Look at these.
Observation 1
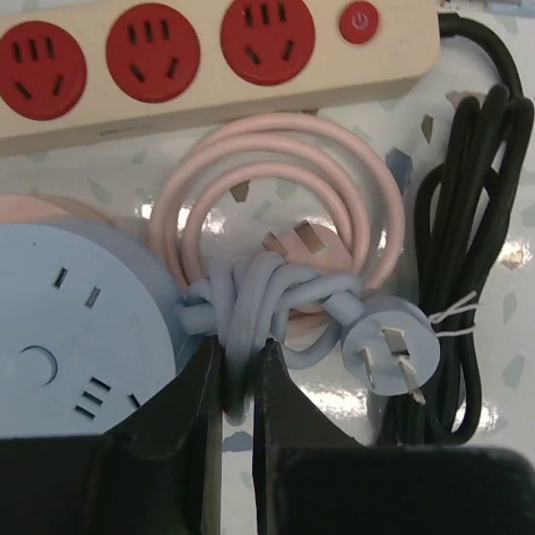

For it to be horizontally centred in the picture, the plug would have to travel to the left.
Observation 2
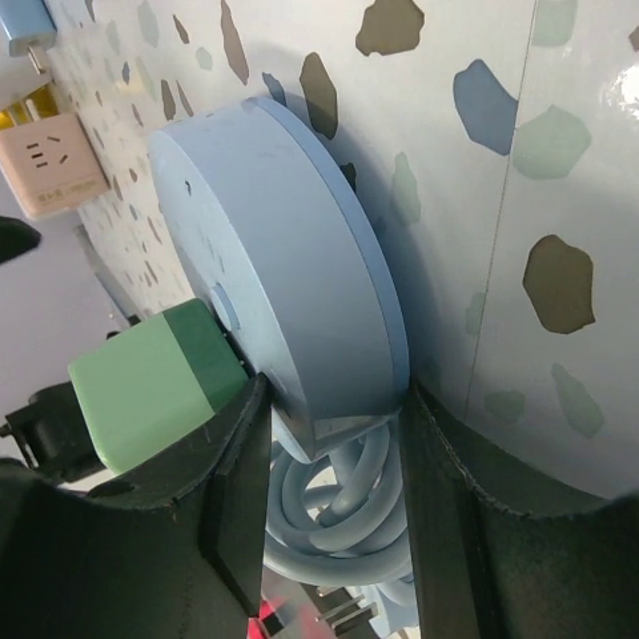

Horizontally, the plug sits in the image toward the left.
